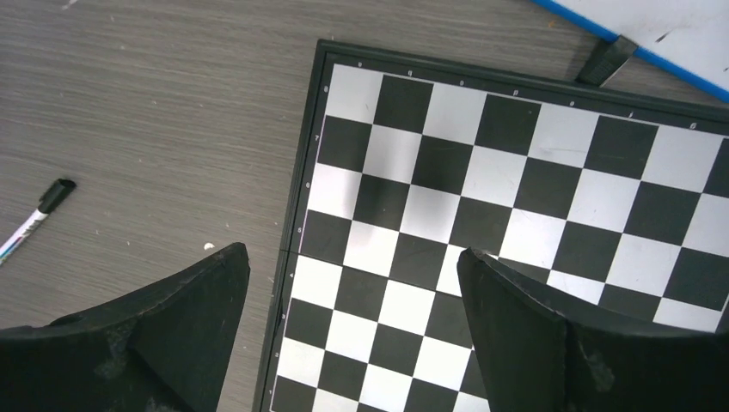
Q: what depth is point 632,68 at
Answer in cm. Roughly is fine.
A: 24 cm.
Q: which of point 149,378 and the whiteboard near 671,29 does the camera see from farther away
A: The whiteboard near 671,29.
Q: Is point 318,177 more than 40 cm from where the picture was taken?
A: No.
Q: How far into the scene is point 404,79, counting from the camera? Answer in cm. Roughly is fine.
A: 26 cm.
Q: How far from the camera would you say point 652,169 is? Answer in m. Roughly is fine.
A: 0.23 m.
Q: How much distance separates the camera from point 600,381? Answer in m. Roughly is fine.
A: 0.06 m.
